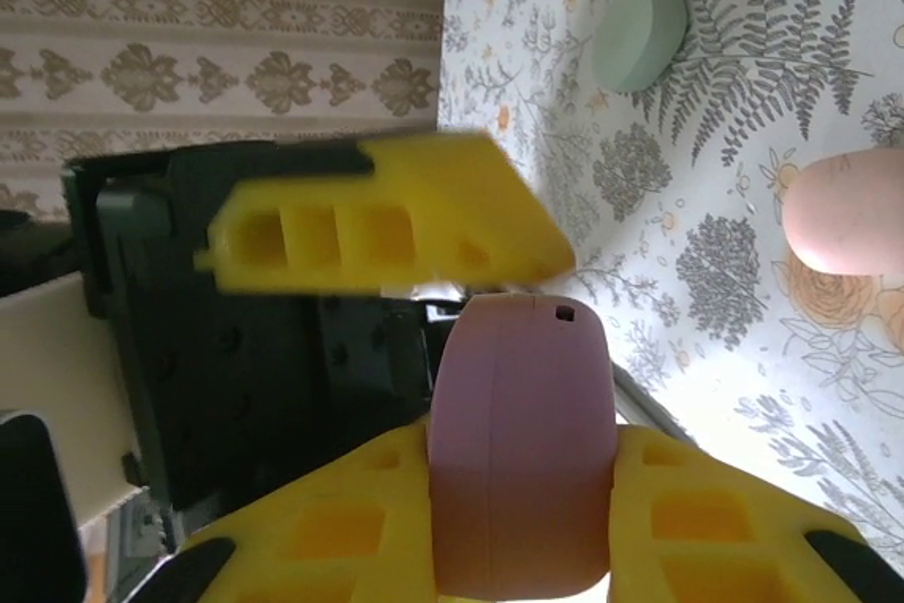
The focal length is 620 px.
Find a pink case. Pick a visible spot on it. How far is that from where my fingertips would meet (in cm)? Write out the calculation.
Where the fingertips would meet: at (519, 462), depth ~ 9.3 cm
Pink case: at (884, 208), depth ~ 18.8 cm
Forward = object depth - fingertip depth = 18.8 - 9.3 = 9.5 cm
Right of the fingertips ~ 11.3 cm
Down from the fingertips ~ -4.2 cm
Straight-line distance = sqrt(forward**2 + right**2 + down**2) = sqrt(9.5**2 + 11.3**2 + (-4.2)**2) = 15.3 cm
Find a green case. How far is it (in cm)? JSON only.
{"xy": [641, 35], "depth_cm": 29.7}
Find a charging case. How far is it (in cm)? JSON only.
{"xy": [515, 450], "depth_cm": 8.3}
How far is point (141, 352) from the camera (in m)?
0.12
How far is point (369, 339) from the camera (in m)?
0.17
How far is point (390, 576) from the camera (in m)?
0.06
